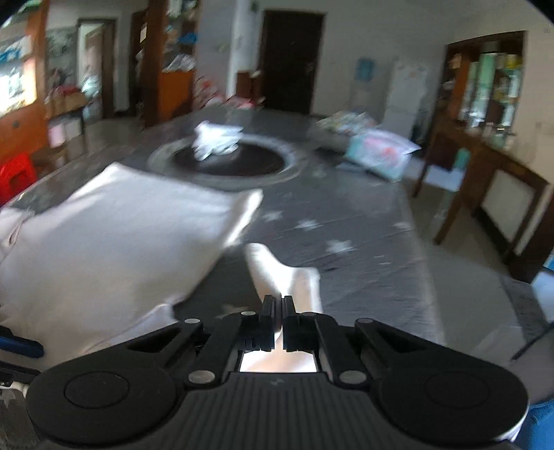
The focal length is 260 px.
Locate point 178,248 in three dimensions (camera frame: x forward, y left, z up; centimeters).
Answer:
(24.7, 9.9, -0.9)

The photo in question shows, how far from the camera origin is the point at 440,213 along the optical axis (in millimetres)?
1965

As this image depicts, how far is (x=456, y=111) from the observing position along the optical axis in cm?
276.9

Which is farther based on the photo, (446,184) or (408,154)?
(446,184)

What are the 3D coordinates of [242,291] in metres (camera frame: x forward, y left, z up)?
(0.220, 0.030, -0.045)

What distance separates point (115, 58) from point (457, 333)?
5.633m

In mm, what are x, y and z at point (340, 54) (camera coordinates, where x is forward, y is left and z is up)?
(3275, -1030, 2978)

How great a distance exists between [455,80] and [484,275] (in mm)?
3053

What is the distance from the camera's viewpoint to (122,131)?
3.004m

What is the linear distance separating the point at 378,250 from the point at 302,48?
4.472 m

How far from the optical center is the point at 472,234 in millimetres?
1759

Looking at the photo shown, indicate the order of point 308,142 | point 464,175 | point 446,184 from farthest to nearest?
point 446,184 → point 464,175 → point 308,142

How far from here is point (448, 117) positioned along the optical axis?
290.6 centimetres

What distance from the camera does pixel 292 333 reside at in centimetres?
9.8

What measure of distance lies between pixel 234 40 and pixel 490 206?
3782mm

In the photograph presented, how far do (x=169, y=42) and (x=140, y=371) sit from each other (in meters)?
3.794

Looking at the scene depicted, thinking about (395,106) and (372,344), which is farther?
(395,106)

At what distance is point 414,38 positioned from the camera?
268.2 cm

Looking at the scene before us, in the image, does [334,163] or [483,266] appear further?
[483,266]

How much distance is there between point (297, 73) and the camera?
12.108 ft

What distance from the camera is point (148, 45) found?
7.383 feet

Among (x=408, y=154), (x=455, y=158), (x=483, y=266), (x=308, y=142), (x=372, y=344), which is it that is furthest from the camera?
(x=455, y=158)

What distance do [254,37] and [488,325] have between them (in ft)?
15.395
